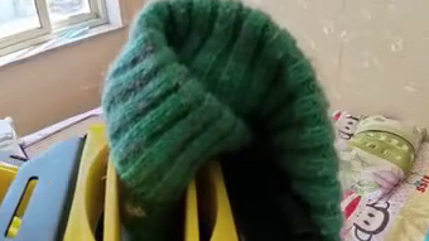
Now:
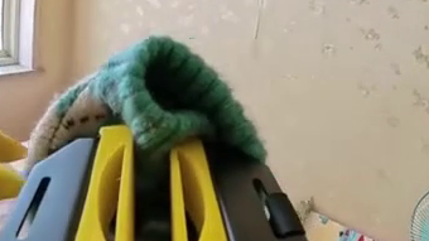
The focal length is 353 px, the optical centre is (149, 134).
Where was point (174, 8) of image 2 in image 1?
out of view
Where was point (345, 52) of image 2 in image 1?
out of view
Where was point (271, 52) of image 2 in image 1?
out of view
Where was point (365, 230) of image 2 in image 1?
out of view
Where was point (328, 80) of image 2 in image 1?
out of view
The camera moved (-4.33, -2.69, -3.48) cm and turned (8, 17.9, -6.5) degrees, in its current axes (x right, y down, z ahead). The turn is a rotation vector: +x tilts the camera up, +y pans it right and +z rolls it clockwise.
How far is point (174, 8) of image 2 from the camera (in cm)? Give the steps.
In image 1: out of view, so can't triangulate
Estimated depth: about 180.5 cm
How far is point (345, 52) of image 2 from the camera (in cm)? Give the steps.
In image 1: out of view, so can't triangulate
Estimated depth: about 127.9 cm
